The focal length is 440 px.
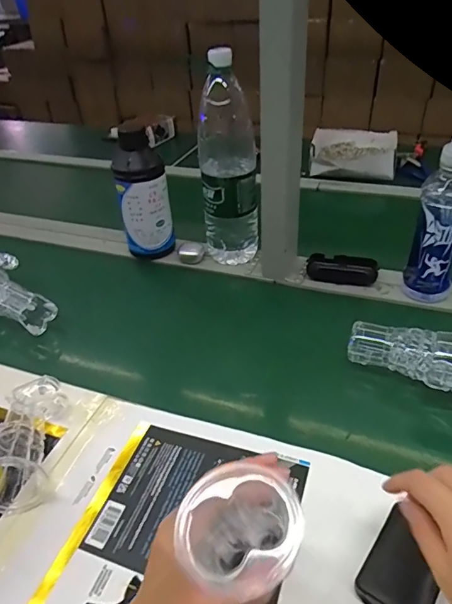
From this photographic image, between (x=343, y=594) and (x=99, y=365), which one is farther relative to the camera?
(x=99, y=365)

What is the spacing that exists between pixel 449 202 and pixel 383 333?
0.655 ft

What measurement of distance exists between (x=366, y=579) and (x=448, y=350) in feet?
0.88

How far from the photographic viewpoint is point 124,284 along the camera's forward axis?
0.80 metres

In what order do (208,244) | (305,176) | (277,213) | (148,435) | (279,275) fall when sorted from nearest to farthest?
(148,435) < (277,213) < (279,275) < (208,244) < (305,176)

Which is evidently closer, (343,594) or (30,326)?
(343,594)

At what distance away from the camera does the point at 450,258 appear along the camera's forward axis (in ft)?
2.03

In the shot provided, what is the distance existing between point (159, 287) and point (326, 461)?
460 millimetres

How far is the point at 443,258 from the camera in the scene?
618 millimetres

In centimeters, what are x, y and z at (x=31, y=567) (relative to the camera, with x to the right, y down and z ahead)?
(-17.7, 24.1, 40.2)

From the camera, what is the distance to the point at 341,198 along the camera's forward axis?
1.03 meters

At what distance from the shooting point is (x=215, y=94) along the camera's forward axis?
2.030ft

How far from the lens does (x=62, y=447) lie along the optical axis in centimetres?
49.1

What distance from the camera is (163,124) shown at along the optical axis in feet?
4.18

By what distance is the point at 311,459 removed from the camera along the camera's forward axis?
45.8 centimetres

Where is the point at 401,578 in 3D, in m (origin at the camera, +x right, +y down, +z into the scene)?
(0.144, 0.225, 0.361)

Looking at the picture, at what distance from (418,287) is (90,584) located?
1.796ft

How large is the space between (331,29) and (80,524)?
2.73 metres

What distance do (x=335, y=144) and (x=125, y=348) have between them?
0.74 m

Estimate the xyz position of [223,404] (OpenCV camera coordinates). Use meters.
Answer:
(-0.004, 0.191, 0.827)

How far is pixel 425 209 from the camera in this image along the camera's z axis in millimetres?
593

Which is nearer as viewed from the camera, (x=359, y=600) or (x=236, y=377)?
(x=359, y=600)

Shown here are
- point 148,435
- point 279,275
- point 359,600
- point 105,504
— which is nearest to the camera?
point 359,600
